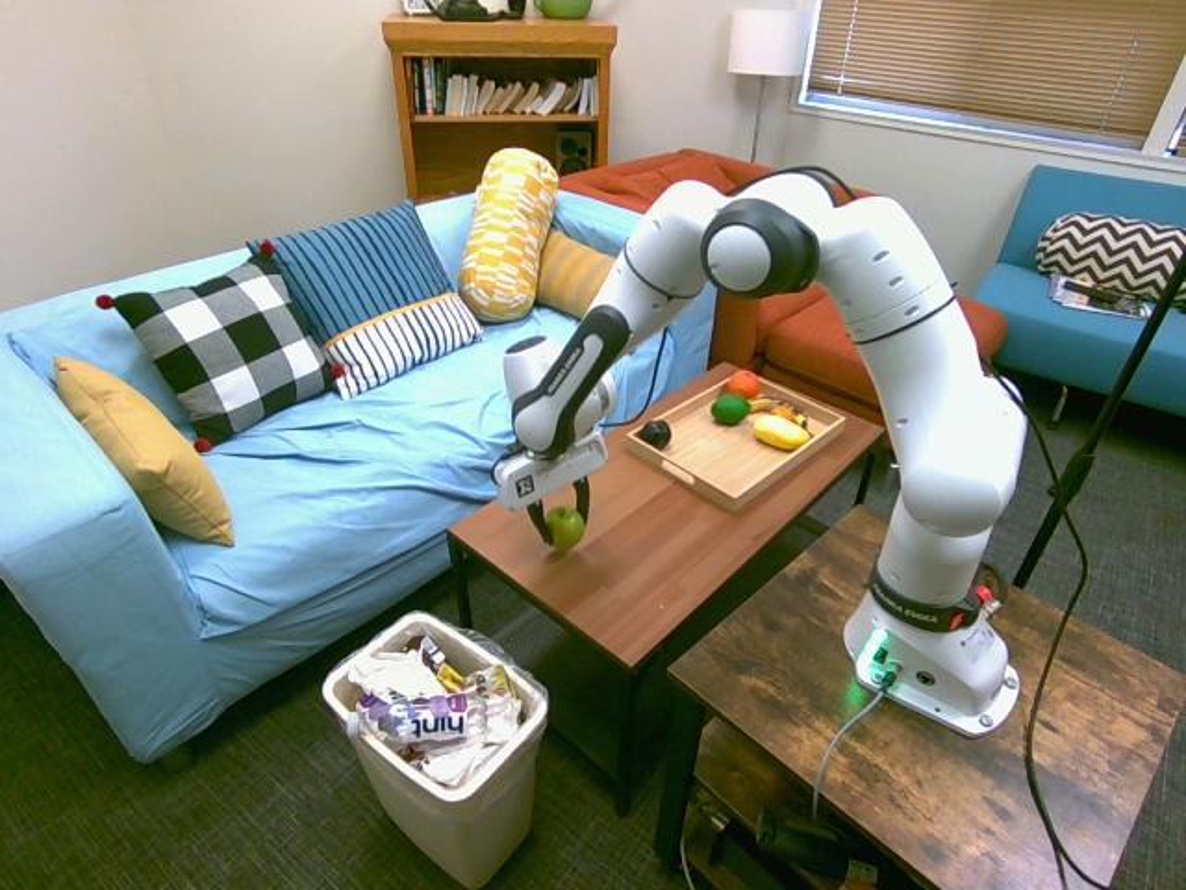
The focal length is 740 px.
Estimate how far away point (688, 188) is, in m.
0.85
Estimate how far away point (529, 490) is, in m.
1.19
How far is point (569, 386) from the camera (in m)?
0.98
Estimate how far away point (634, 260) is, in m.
0.91
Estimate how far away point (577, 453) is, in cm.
122.6
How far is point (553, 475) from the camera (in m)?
1.21
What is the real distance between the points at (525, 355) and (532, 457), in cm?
17.3
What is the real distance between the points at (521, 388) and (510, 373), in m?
0.03
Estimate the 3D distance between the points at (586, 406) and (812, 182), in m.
0.41
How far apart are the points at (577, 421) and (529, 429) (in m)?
0.07
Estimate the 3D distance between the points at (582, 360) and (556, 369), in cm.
4.3
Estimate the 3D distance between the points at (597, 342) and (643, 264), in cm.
11.2
